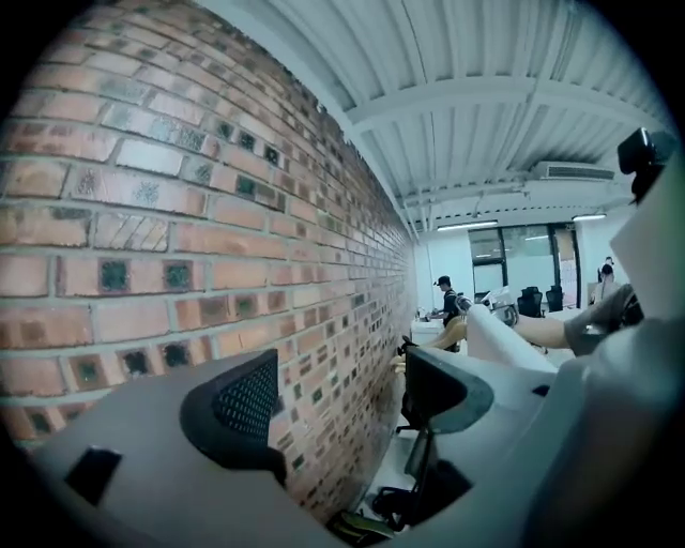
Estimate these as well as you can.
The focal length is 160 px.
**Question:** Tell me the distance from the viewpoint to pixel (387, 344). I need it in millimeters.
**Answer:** 1115mm or so.

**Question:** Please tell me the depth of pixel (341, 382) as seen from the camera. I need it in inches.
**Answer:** Close to 21.2in.

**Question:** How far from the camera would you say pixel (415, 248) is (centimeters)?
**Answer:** It's about 367.3cm away.

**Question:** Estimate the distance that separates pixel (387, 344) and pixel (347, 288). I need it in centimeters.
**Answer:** Somewhere around 74.9cm.

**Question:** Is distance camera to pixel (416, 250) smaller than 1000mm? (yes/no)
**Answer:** no

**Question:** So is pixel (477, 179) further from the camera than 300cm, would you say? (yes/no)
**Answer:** no

